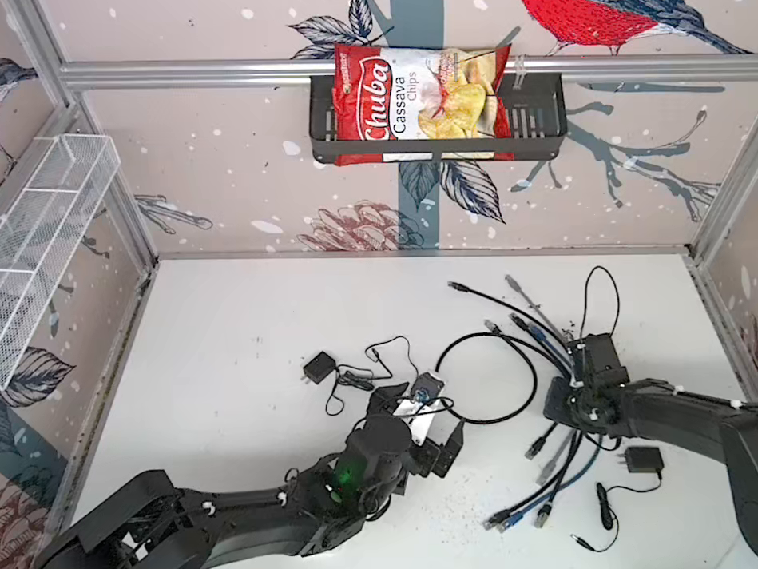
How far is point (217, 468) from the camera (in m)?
0.932
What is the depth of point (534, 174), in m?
1.166
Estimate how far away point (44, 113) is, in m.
0.960
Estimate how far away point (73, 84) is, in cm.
95.9
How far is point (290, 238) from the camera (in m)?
1.274
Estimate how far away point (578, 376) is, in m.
0.817
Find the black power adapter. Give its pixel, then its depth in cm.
(319, 367), 104.2 cm
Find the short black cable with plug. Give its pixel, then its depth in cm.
(608, 516), 86.5 cm
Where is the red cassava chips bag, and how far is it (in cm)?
(381, 92), 90.9 cm
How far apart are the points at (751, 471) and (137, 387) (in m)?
0.943
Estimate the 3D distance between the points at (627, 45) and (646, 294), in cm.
48.4
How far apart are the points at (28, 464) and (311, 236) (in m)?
0.664
